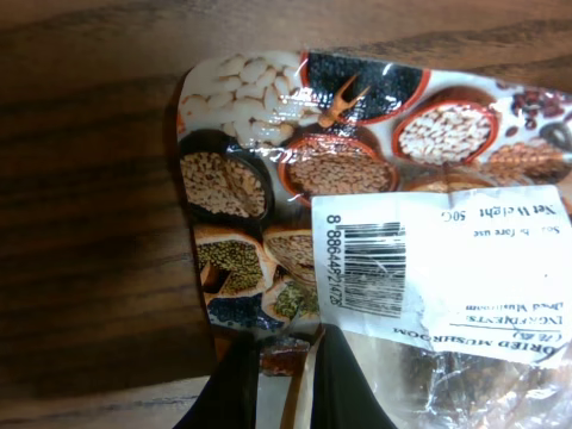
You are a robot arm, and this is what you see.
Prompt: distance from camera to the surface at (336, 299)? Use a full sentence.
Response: Seen from the camera, the surface at (336, 299) lies at a depth of 3.6 inches.

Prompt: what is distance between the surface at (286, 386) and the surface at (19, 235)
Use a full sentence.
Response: From the surface at (286, 386) to the surface at (19, 235) it is 2.7 inches.

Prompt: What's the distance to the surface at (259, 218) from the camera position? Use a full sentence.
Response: Relative to the camera, the surface at (259, 218) sits at a depth of 3.4 inches.

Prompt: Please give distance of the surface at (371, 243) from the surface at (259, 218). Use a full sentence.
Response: distance from the surface at (371, 243) to the surface at (259, 218) is roughly 1.0 inches

